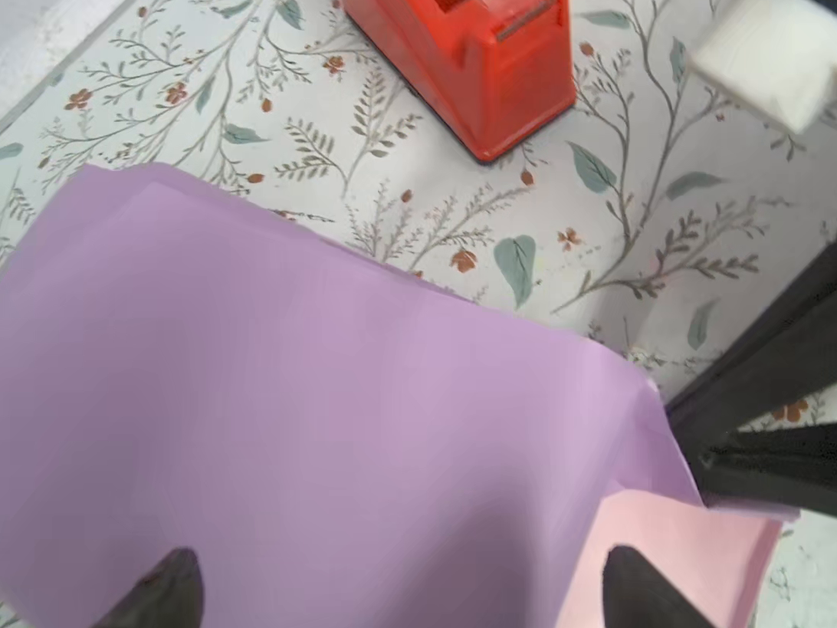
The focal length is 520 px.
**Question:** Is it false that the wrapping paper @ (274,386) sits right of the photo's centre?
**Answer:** Yes.

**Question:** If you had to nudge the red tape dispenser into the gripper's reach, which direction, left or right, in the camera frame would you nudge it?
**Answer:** Left.

